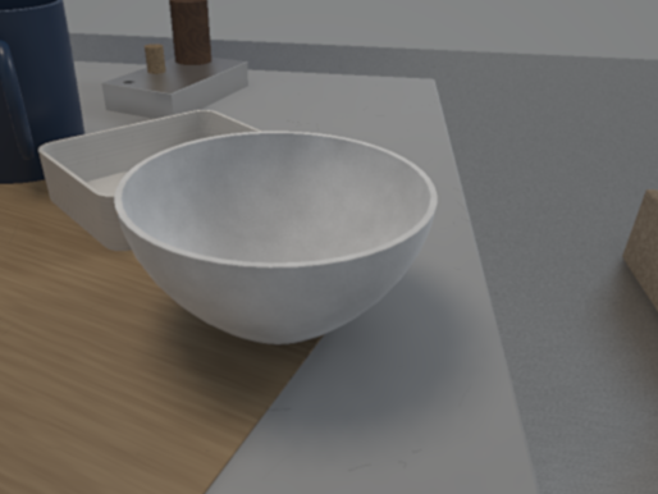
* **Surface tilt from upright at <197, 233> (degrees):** 37
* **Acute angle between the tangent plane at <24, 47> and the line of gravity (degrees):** 1
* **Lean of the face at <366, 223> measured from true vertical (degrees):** 32
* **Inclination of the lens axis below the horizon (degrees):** 30
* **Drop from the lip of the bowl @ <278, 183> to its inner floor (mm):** 68
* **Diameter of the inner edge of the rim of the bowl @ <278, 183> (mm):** 139
